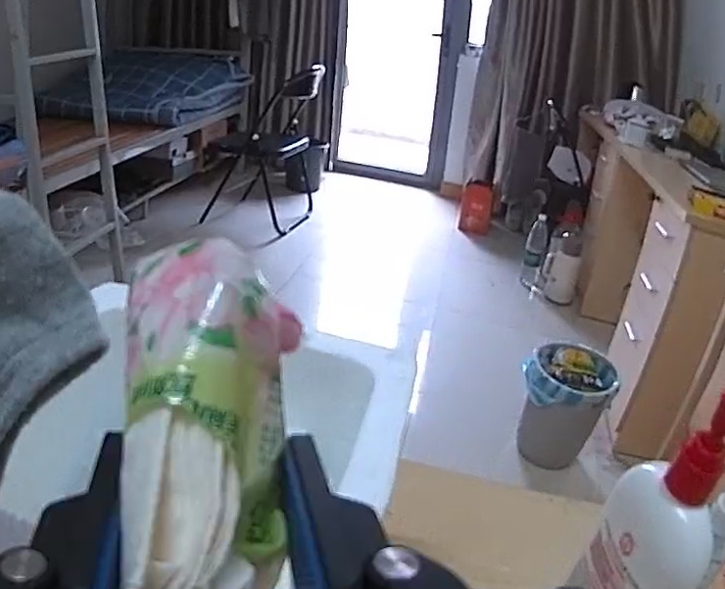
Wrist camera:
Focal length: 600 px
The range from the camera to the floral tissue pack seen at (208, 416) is 9.4cm.
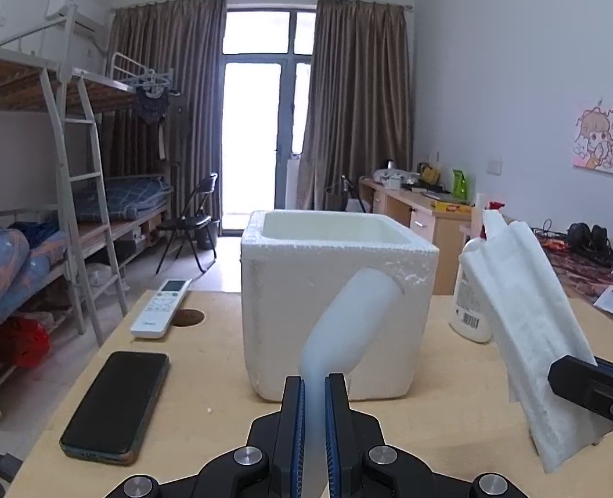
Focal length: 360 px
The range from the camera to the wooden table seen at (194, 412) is 30.8cm.
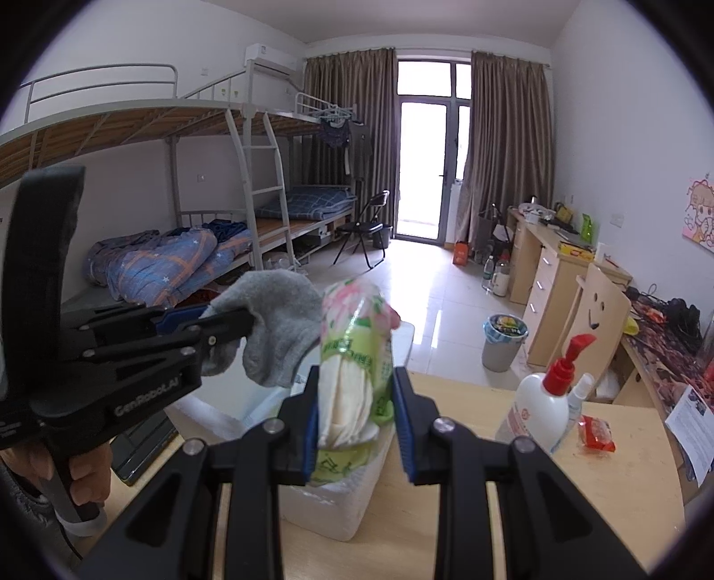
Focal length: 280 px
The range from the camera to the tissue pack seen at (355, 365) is 9.6cm.
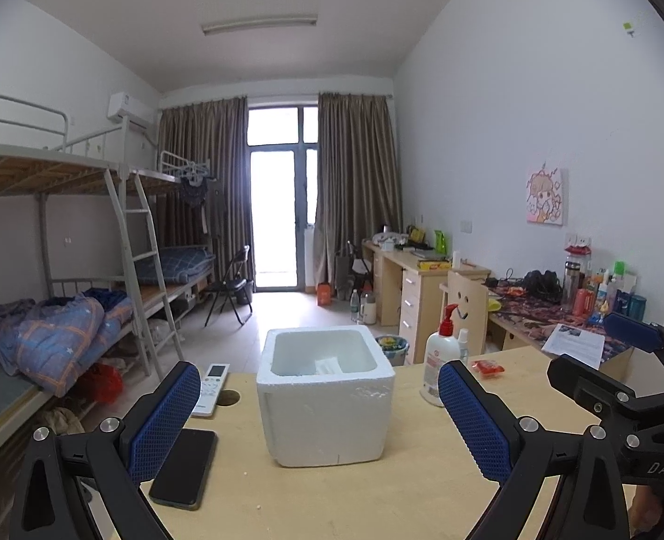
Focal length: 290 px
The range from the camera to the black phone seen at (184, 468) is 30.7cm.
